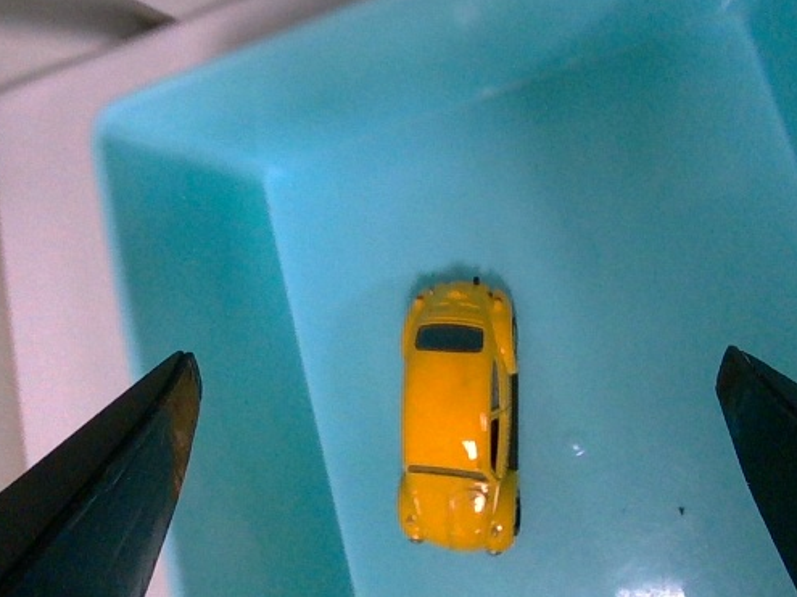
Measured at the fingertips, my distance to the turquoise bin at pixel <628, 116> is 20 cm.
